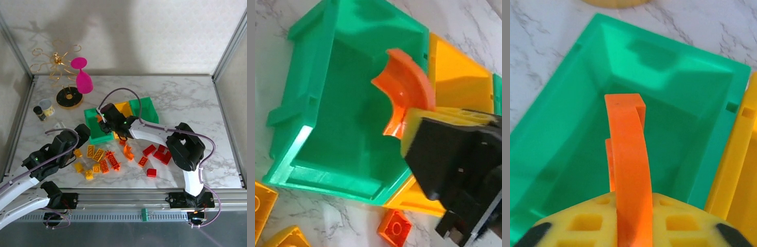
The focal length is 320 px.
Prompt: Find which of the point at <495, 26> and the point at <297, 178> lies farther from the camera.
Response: the point at <495, 26>

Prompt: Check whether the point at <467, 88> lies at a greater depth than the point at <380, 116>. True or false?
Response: true

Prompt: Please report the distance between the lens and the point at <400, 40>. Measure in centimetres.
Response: around 33.3 centimetres

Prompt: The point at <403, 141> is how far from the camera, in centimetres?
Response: around 23.6 centimetres

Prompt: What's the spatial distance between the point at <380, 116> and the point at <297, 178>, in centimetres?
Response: around 11.9 centimetres

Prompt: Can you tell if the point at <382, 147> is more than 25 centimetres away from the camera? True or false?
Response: true

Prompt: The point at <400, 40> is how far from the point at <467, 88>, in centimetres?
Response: around 12.4 centimetres

